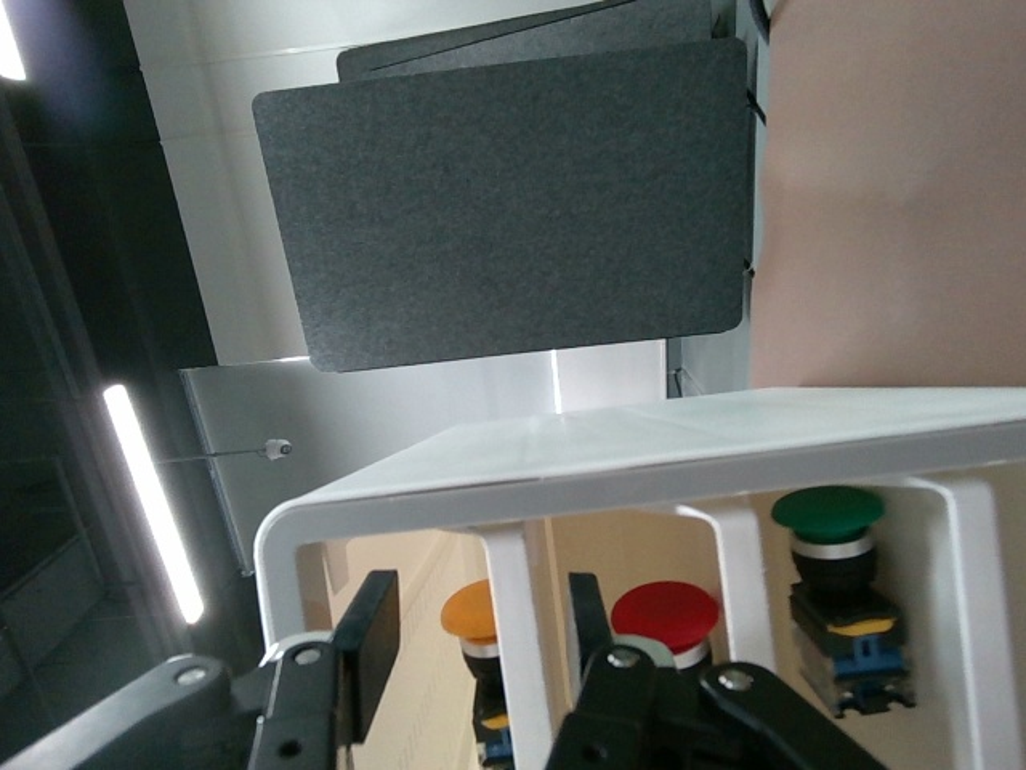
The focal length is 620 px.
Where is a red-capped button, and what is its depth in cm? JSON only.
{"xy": [675, 613], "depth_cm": 22.3}
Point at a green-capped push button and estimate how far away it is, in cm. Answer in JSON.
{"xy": [821, 514], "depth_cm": 22.6}
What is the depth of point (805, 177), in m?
0.458
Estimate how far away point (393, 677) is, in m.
0.269
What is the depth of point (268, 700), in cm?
10.4
